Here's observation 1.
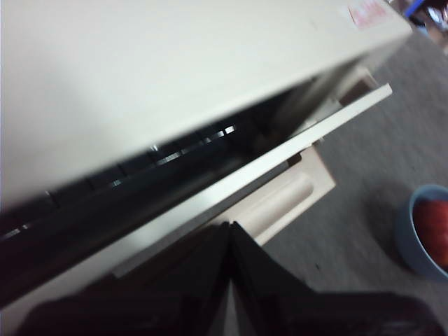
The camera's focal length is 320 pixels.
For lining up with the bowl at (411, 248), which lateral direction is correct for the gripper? right
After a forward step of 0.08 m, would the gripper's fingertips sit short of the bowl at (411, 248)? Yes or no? yes
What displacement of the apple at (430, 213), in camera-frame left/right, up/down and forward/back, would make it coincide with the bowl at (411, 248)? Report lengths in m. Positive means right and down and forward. -0.025, 0.040, -0.005
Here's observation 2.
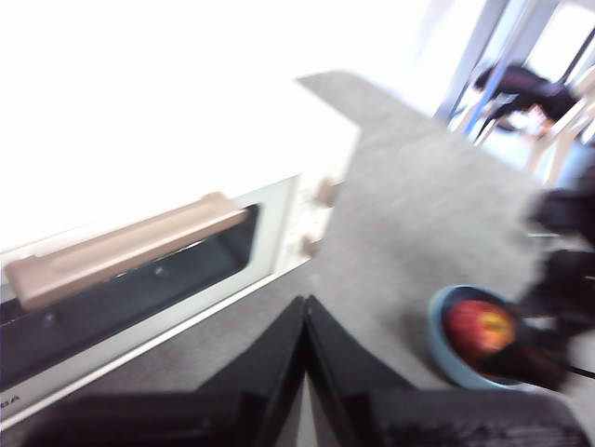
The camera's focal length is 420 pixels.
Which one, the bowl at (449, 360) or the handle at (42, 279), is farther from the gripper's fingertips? bowl
